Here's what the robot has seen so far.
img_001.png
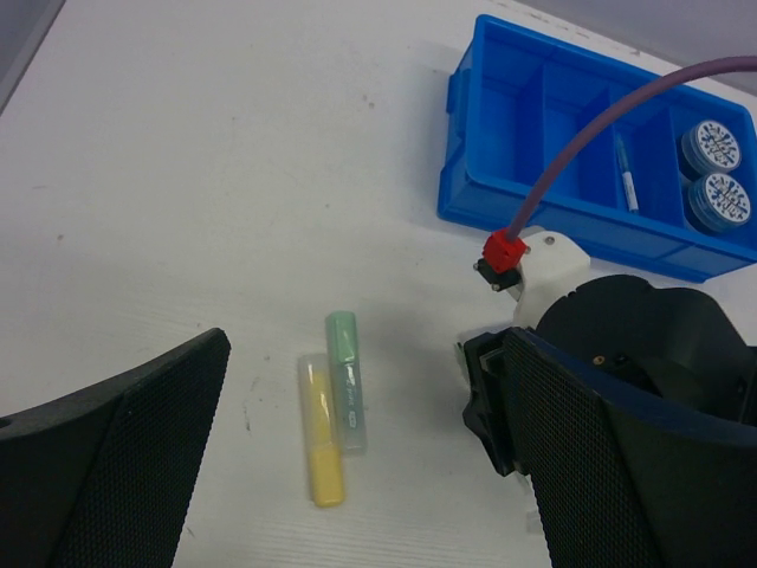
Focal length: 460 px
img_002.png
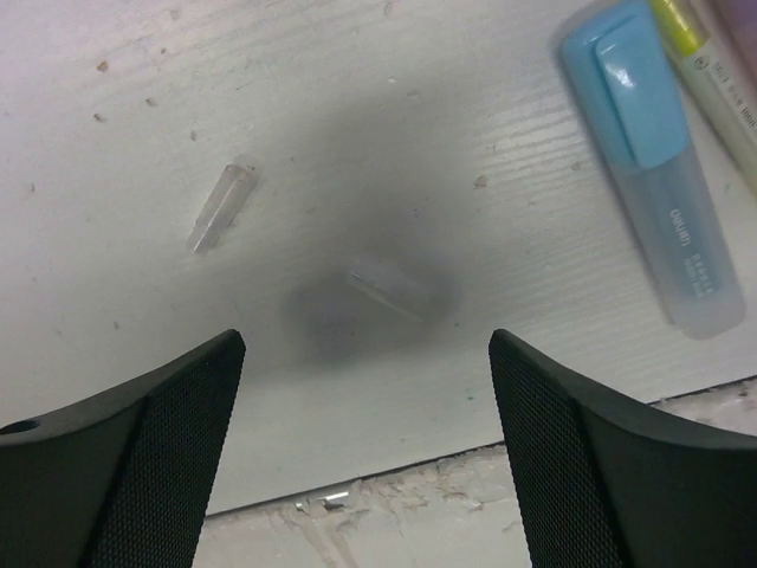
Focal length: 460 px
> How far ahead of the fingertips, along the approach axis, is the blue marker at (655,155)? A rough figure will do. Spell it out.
Four centimetres.
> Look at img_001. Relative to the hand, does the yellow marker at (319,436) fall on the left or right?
Left.
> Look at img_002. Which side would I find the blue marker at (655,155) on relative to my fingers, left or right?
Right.
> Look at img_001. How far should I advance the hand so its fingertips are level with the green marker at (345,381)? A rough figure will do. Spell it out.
Twelve centimetres.
